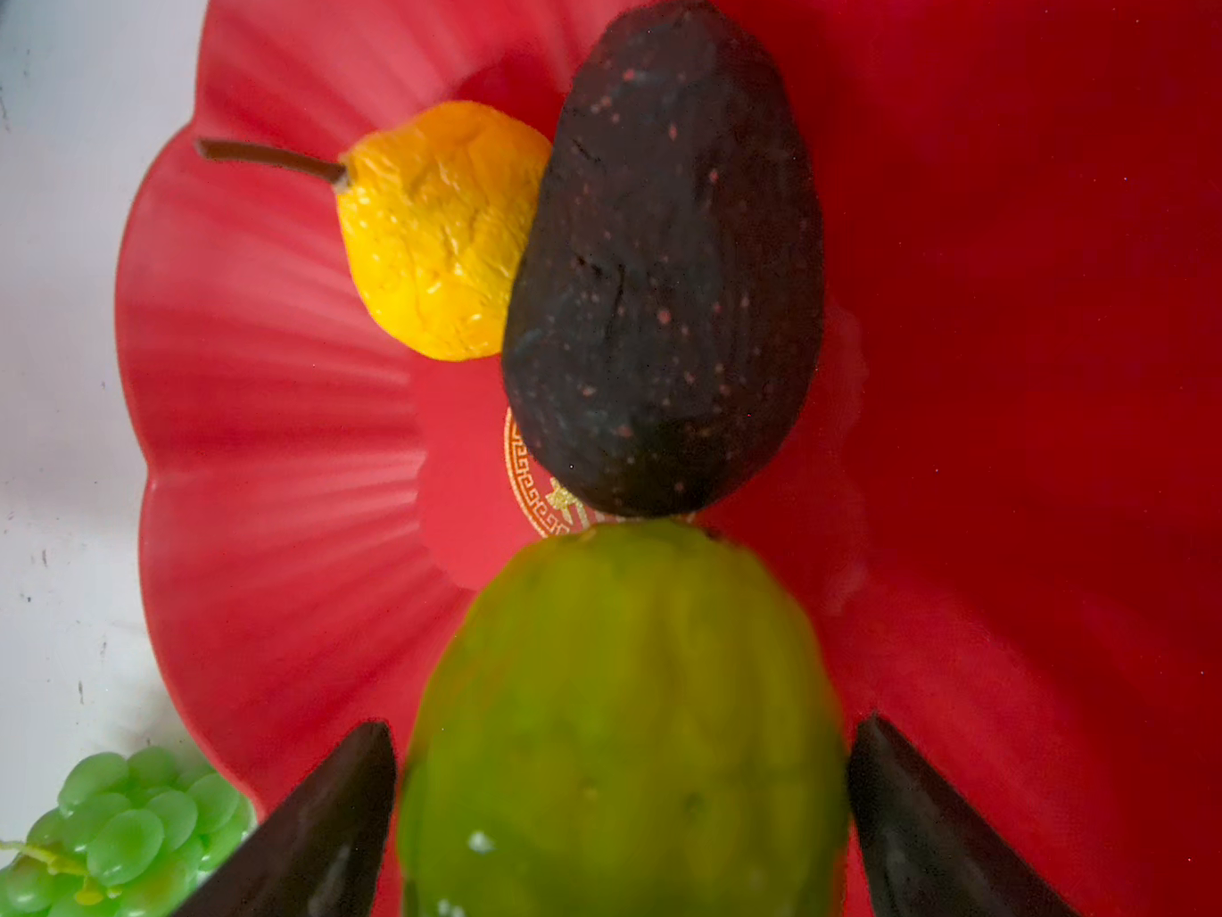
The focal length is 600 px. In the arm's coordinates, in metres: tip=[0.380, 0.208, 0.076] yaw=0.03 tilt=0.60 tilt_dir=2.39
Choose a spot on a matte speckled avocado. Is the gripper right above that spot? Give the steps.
Matte speckled avocado: pixel (669, 267)
Going straight down, the gripper lands at: (617, 752)
Error right in the picture ≈ 0.008 m
Error up in the picture ≈ 0.071 m
Picture right, in the arm's axes = (cos(yaw), sin(yaw)) = (cos(0.03), sin(0.03)) = (1.000, 0.030)
Picture up, in the arm's axes = (-sin(yaw), cos(yaw)) = (-0.030, 1.000)
Move = error right * picture right + error up * picture up = 0.008 * (1.000, 0.030) + 0.071 * (-0.030, 1.000) = (0.006, 0.071) m
New position = tip + move = (0.380, 0.208) + (0.006, 0.071) = (0.386, 0.279) m
Length of the move = sqrt(0.006^2 + 0.071^2) = 0.071 m
Lined up (within 0.02 m)? 0.071 >= 0.02, so no
